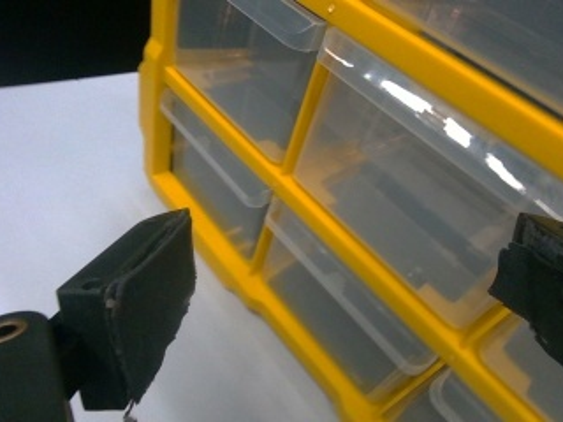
<question>Next, the distance between the surface at (560,248) and the surface at (71,215).</question>
<answer>0.322 meters</answer>
<question>Next, the distance between the surface at (365,29) and the surface at (0,241).</question>
<answer>0.281 meters</answer>
<question>Next, the distance between the surface at (90,350) and the surface at (67,329).</question>
<answer>0.005 meters</answer>
<question>The surface at (90,350) is how far from the camera?</question>
<answer>0.066 meters</answer>
